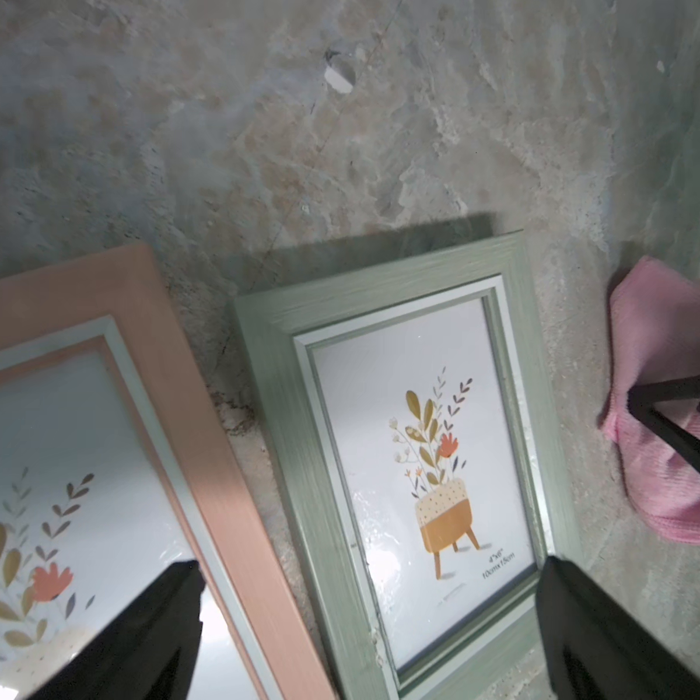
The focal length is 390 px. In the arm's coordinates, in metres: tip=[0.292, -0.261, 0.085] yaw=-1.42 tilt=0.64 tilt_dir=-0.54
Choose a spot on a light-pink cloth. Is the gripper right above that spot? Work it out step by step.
Light-pink cloth: pixel (673, 319)
Where the gripper would land: (294, 486)
Gap right in the picture ≈ 0.238 m
Gap up in the picture ≈ 0.070 m
Picture right, in the arm's axes = (cos(yaw), sin(yaw)) = (cos(-1.42), sin(-1.42)) = (0.150, -0.989)
Picture up, in the arm's axes = (-sin(yaw), cos(yaw)) = (0.989, 0.150)
Move = gap right × picture right + gap up × picture up = 0.238 × (0.150, -0.989) + 0.070 × (0.989, 0.150) = (0.105, -0.225) m
Goal = tip + move = (0.292, -0.261) + (0.105, -0.225) = (0.397, -0.486) m
Distance to move = √(0.105² + (-0.225)²) = 0.248 m
Lined up (within 0.02 m)? 0.248 ≥ 0.02, so no
